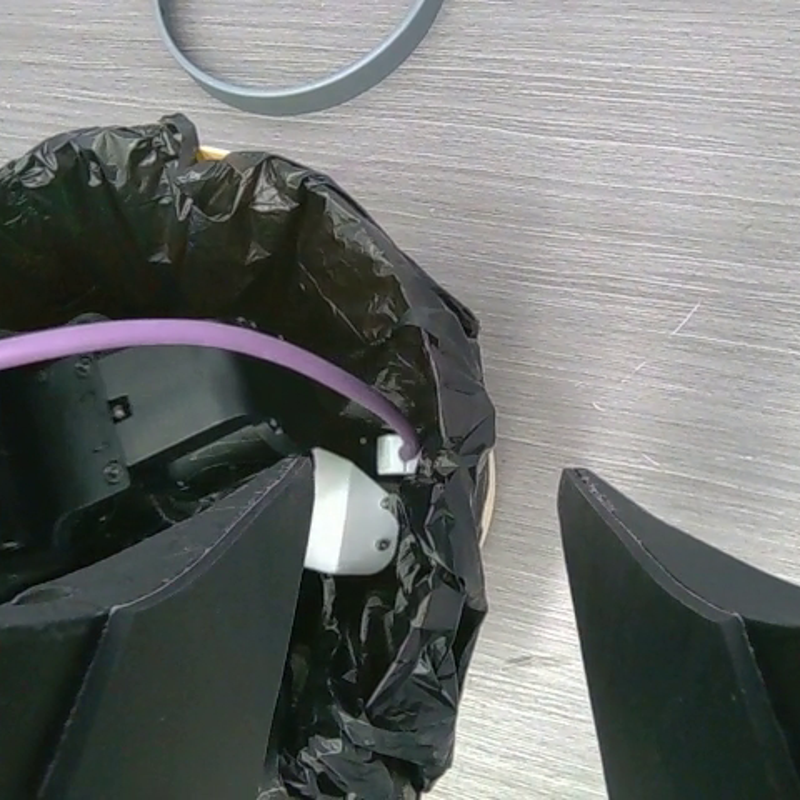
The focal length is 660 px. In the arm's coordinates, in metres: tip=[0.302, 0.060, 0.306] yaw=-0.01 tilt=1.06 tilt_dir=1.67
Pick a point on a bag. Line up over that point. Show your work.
Bag: pixel (110, 224)
Spot straight below the gripper: (466, 487)
Offset right in the picture ~ -0.140 m
Offset up in the picture ~ 0.101 m
Picture right, in the arm's axes = (cos(yaw), sin(yaw)) = (cos(-0.01), sin(-0.01)) = (1.000, -0.010)
Picture up, in the arm's axes = (-sin(yaw), cos(yaw)) = (0.010, 1.000)
Move = offset right * picture right + offset up * picture up = -0.140 * (1.000, -0.010) + 0.101 * (0.010, 1.000) = (-0.139, 0.102) m
New position = tip + move = (0.302, 0.060) + (-0.139, 0.102) = (0.163, 0.162) m
Length of the move = sqrt((-0.139)**2 + 0.102**2) = 0.172 m
Lined up already (within 0.02 m)? 0.172 >= 0.02, so no
